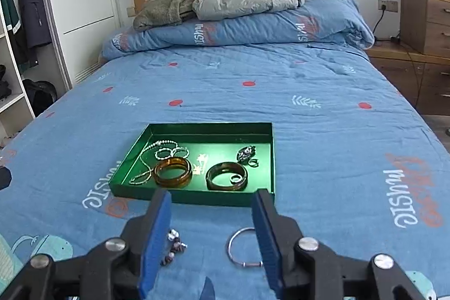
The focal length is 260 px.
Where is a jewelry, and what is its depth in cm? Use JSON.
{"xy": [226, 167], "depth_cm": 49.8}
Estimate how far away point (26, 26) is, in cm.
116.5
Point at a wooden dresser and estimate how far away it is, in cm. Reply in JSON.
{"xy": [428, 81], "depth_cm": 123.3}
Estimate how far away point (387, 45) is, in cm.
135.8
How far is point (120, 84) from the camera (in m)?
1.020
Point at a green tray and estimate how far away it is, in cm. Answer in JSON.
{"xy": [218, 142], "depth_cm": 58.2}
